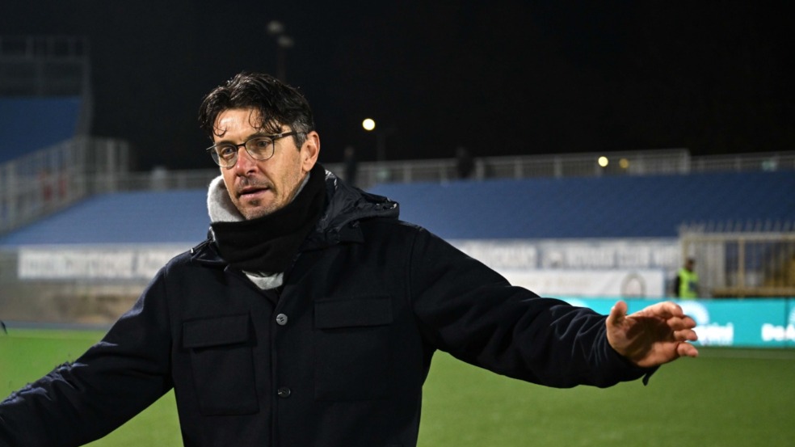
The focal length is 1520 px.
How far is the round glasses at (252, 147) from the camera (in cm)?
255.8
